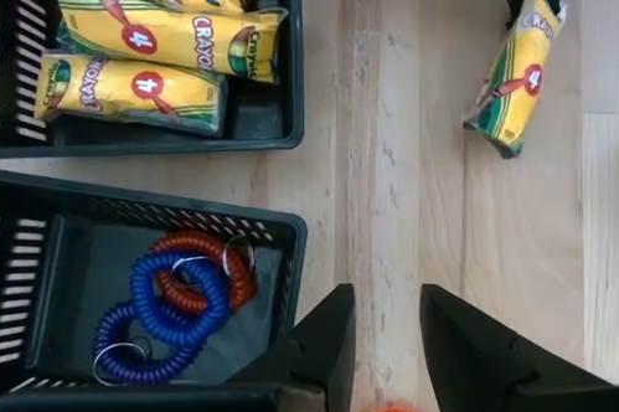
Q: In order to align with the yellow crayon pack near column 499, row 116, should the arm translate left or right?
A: The lateral correction needed for the yellow crayon pack near column 499, row 116 is to the right.
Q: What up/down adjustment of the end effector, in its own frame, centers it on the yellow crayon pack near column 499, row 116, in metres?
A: For the arm to point straight at the yellow crayon pack near column 499, row 116, its up/down shift in the end effector's frame is 0.04 m up.
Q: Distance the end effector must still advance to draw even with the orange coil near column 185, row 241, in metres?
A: In the gripper's forward direction, the gap from the tips to the orange coil near column 185, row 241 measures 0.09 m.
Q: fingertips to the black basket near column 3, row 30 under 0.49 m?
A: yes
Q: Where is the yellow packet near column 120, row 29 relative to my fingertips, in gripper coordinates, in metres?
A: Measured from the fingertips in the gripper's own frame, the yellow packet near column 120, row 29 lies 0.11 m to the left, 0.08 m up and 0.10 m forward.
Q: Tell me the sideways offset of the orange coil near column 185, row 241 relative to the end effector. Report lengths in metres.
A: Taken left-right from the claw, the orange coil near column 185, row 241 is located 0.09 m to the left.
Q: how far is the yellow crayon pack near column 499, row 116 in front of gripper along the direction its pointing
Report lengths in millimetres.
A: To be level with the yellow crayon pack near column 499, row 116, the gripper must still advance 110 mm.
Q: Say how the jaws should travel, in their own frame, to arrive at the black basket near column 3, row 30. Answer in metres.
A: Using the gripper's own axes, the move from the fingertips to the black basket near column 3, row 30 is 0.18 m to the left, 0.08 m up and 0.12 m forward.
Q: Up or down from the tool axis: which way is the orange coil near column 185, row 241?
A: In the gripper's own frame, the vertical direction toward the orange coil near column 185, row 241 is down.
